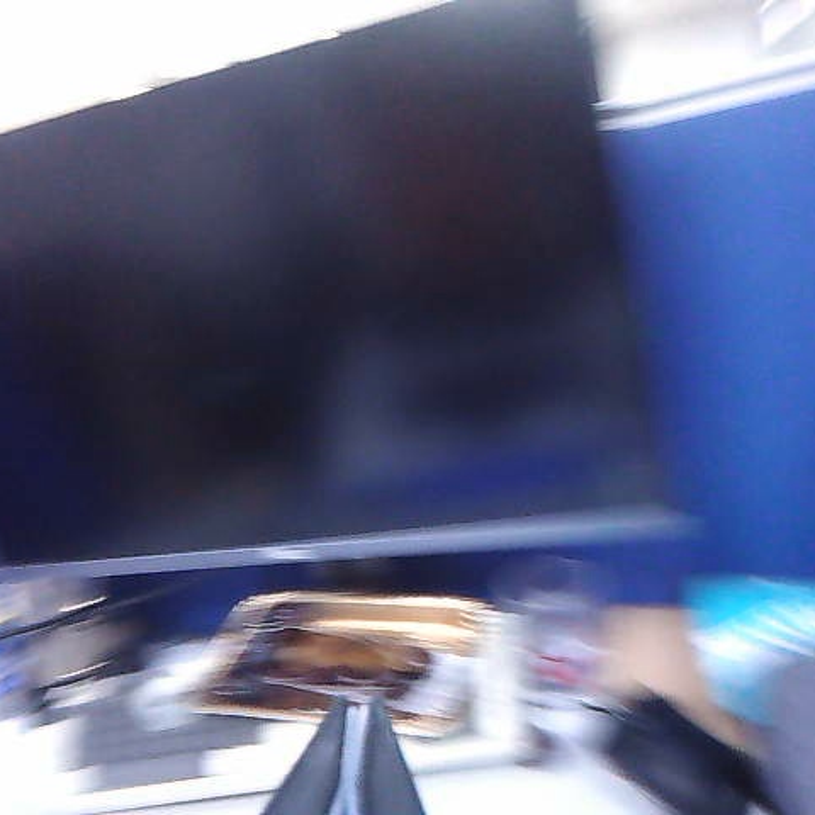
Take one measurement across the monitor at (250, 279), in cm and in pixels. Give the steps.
True size ≈ 36.0 cm
Edge pixels: (214, 74), (301, 558)
Size in the image = √((301 − 214)² + (558 − 74)²) = 492 px
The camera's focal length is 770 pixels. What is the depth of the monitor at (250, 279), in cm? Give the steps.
Distance from the camera = focal length × true size / size in the image = 770 × 36.0 / 492 = 56.3 cm
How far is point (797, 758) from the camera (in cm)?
42.3
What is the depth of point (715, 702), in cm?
59.2
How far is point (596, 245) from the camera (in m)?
0.485
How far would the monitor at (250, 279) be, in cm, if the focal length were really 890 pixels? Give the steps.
Distance from the camera = focal length × true size / size in the image = 890 × 36.0 / 492 = 65.1 cm
